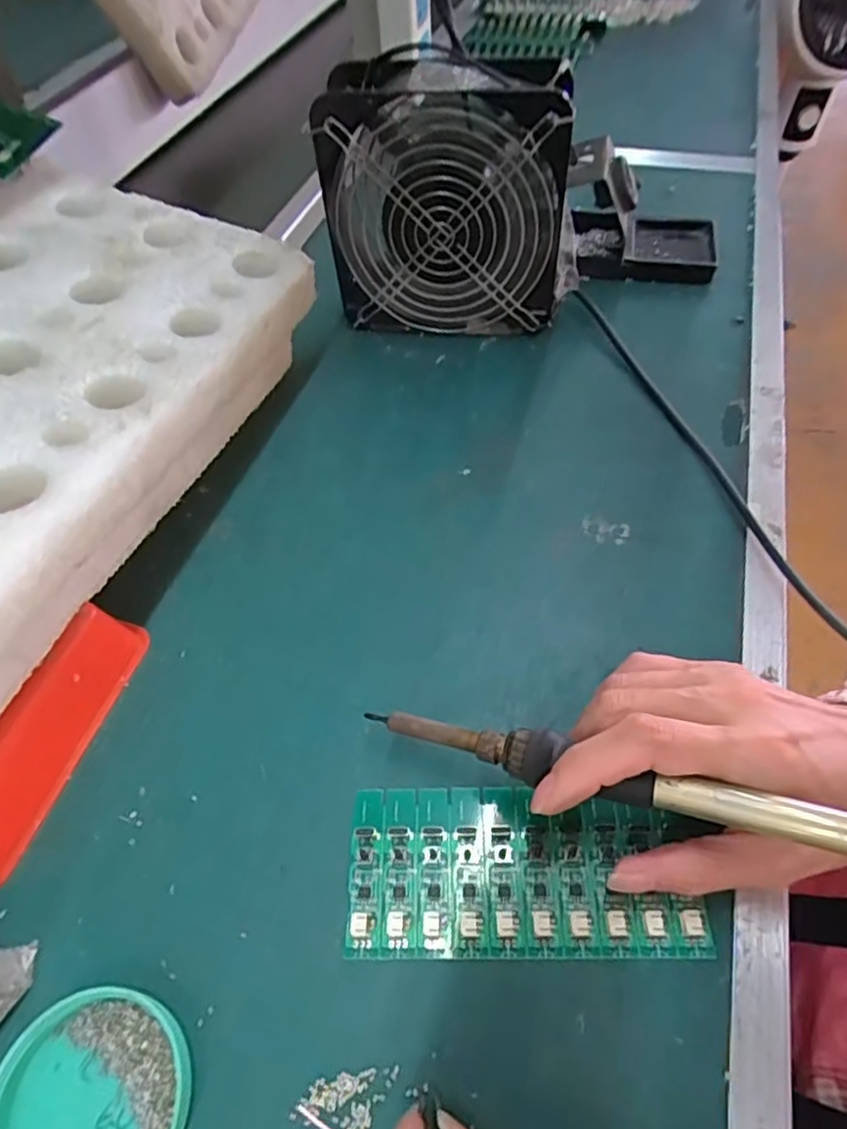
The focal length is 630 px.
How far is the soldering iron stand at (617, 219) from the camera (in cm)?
49.1
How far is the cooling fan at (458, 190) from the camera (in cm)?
42.0
